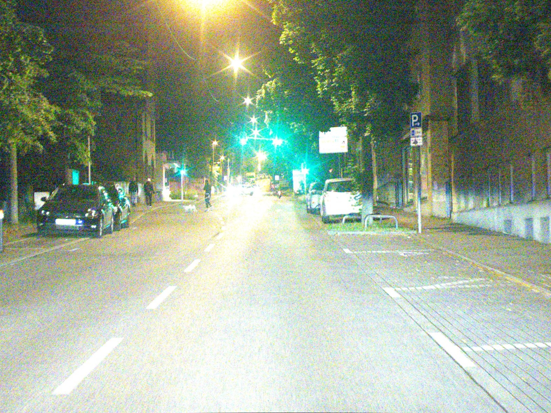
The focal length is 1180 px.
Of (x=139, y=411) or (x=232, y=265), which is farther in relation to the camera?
(x=232, y=265)

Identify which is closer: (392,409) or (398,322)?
(392,409)

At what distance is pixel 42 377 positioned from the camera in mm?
8958

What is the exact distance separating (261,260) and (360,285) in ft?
18.2

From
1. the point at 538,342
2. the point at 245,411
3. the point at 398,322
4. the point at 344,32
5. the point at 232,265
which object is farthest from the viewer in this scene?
the point at 344,32

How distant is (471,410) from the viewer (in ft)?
25.7

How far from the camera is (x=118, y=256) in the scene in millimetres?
23032

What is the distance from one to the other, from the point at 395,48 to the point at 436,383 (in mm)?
25822

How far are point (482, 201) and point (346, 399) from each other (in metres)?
26.9

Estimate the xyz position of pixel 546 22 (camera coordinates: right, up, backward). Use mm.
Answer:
(3830, 2581, -16656)

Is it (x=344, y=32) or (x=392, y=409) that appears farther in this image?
(x=344, y=32)

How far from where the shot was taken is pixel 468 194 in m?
36.3

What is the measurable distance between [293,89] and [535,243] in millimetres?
37783

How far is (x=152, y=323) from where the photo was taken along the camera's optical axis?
12505 mm

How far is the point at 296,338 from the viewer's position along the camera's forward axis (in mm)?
11321

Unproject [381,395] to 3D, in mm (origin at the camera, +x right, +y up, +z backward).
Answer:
(752, -1340, -8408)

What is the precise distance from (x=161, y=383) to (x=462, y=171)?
29.4 meters

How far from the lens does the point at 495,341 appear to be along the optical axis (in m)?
11.1

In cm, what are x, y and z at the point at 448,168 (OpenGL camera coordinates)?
(623, 137, -4250)

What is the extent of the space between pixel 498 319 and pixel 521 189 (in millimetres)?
16887

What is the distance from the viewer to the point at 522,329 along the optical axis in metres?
11.7

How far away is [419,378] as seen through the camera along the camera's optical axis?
9.05 meters

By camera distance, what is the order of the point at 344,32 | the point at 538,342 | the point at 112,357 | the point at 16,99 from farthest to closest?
the point at 344,32, the point at 16,99, the point at 538,342, the point at 112,357
